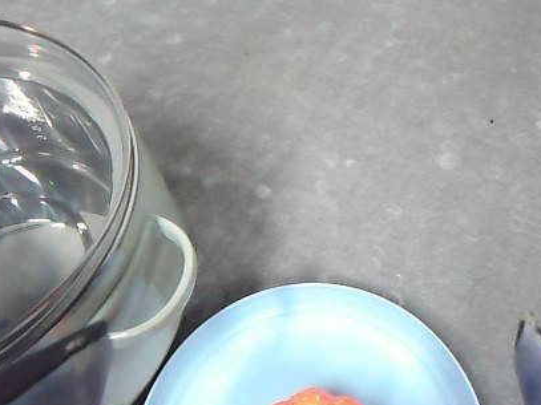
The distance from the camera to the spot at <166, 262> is 318 millimeters.
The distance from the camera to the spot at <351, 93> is 506 millimeters.
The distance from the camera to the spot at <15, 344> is 263 millimeters.
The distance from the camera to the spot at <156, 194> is 321 millimeters.
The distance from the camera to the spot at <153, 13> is 583 millimeters.
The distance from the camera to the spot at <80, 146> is 364 millimeters.
